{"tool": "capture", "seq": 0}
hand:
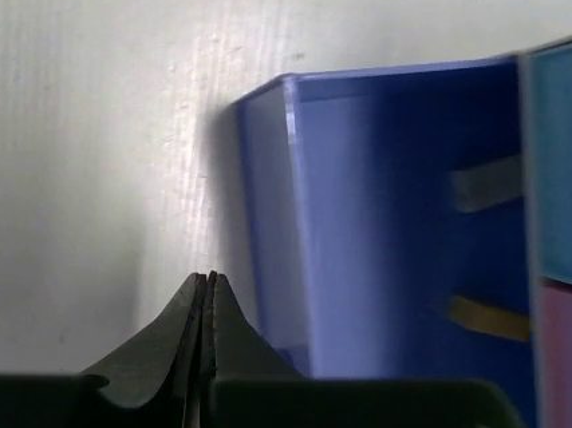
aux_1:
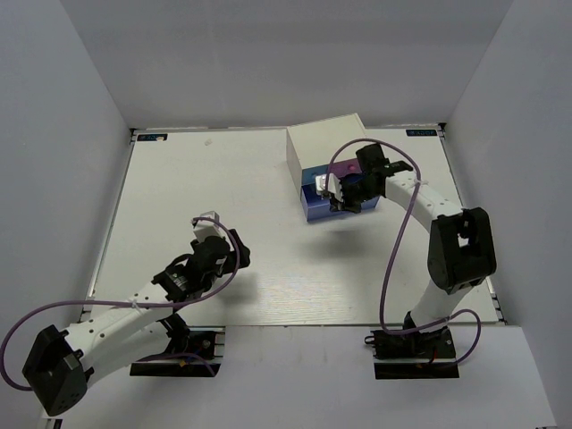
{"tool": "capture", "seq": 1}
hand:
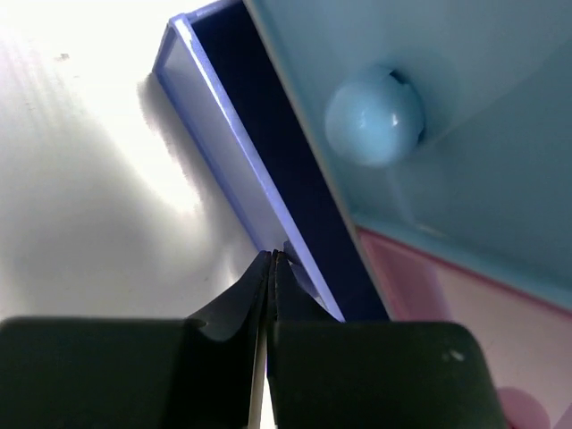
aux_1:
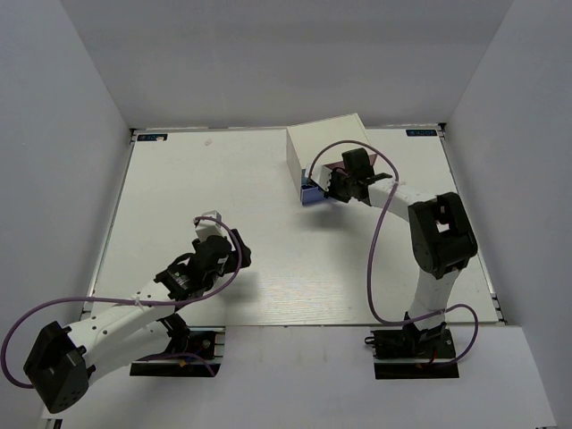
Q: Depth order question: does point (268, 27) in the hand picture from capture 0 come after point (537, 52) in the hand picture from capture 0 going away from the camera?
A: Yes
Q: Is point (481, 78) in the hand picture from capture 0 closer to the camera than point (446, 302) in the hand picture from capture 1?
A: No
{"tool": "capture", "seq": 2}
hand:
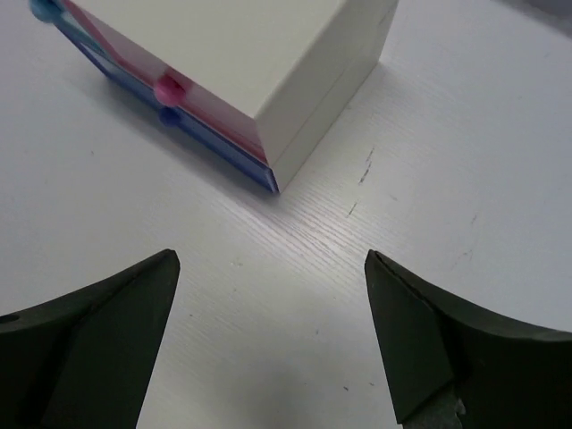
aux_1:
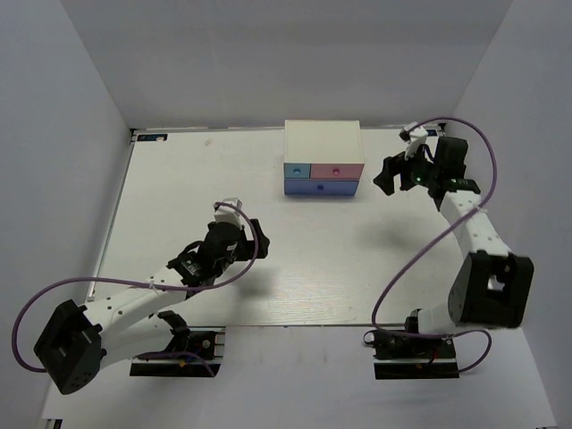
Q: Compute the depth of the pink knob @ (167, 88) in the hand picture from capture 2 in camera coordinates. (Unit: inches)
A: Approx. 8.3 in
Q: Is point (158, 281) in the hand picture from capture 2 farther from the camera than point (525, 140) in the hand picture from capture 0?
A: No
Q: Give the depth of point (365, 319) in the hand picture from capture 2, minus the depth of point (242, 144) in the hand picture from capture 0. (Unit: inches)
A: 2.8 in
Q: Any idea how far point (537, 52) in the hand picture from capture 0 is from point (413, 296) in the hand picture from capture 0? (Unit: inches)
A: Approx. 5.2 in
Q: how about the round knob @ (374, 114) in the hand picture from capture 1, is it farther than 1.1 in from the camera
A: Yes
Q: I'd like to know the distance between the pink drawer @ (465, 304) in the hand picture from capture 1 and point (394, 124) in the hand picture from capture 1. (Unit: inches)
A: Approx. 2.0 in
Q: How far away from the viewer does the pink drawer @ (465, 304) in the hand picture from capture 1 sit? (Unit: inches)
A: Approx. 3.4 in
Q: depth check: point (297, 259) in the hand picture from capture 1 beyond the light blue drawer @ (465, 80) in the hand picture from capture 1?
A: Yes
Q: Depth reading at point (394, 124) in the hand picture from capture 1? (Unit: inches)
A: Approx. 2.5 in
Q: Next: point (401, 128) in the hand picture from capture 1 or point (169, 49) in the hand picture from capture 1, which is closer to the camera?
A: Point (401, 128) in the hand picture from capture 1
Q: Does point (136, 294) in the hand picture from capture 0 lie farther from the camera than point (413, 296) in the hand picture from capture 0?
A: No
